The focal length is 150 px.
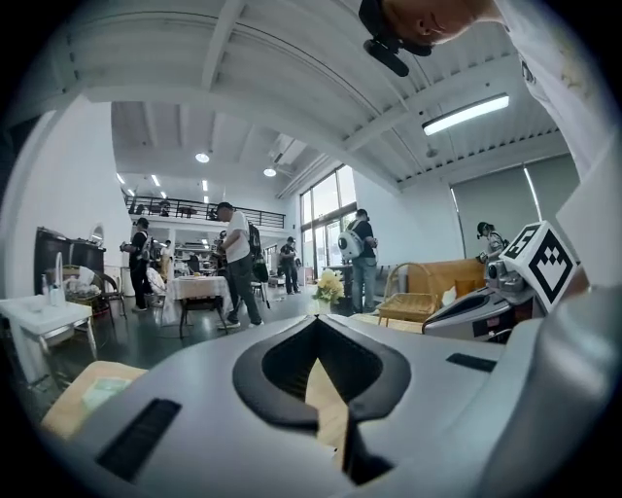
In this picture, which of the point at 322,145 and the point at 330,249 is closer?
the point at 322,145

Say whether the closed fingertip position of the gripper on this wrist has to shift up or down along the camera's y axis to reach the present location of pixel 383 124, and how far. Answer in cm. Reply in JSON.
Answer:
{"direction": "up", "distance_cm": 152.5}

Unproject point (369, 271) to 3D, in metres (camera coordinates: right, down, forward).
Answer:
(0.849, 0.393, 2.088)

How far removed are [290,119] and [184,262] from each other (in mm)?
5784

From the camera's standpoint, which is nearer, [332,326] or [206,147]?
[332,326]

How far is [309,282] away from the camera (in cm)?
572.0

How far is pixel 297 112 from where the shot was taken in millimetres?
1380

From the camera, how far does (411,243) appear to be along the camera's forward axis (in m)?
2.859

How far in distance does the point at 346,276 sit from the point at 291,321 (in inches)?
112.75

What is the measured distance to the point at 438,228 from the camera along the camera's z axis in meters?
2.442

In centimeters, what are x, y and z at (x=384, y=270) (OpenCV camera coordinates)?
(151.4, 53.8, 290.5)

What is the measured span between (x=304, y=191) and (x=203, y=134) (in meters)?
4.731

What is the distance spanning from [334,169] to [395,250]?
373.8 centimetres

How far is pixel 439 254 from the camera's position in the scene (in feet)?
7.904

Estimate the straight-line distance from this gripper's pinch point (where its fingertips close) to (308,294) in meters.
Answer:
4.021

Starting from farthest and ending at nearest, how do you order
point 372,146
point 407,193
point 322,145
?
point 407,193 > point 372,146 > point 322,145

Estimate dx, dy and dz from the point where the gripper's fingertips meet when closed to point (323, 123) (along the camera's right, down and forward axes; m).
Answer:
(0.127, -1.655, 1.479)

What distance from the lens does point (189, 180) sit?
4566 mm

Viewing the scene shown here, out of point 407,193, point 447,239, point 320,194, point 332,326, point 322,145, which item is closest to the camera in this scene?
point 332,326

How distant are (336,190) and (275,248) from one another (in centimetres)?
405.1

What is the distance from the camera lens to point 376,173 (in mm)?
2375

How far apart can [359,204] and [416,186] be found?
1.587 metres

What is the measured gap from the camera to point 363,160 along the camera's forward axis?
2131 millimetres

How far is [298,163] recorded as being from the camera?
222.74 inches

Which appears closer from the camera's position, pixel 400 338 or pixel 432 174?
pixel 400 338

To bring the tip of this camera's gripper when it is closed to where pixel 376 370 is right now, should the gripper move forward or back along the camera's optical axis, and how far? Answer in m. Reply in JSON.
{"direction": "back", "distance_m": 0.056}

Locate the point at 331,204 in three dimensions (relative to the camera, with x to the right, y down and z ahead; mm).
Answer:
(697, -1492, 5225)
